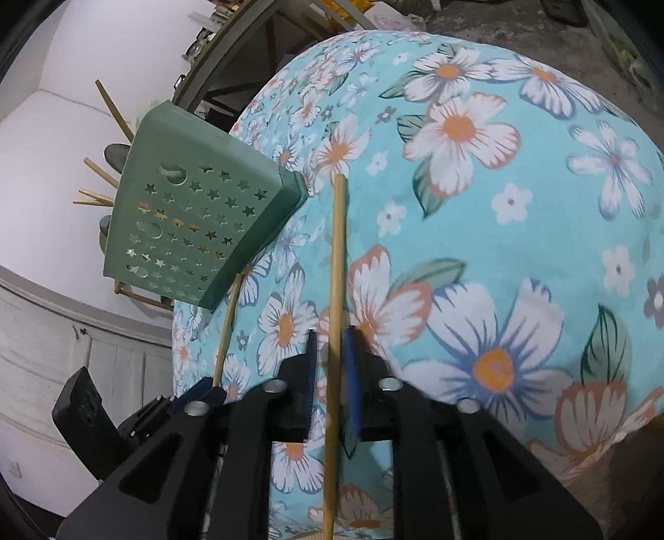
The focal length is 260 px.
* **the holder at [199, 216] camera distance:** 183 millimeters
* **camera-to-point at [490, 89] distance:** 91 millimeters
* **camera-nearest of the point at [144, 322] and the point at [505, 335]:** the point at [505, 335]
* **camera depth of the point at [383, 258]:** 120 millimeters
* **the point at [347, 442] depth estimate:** 103 millimeters
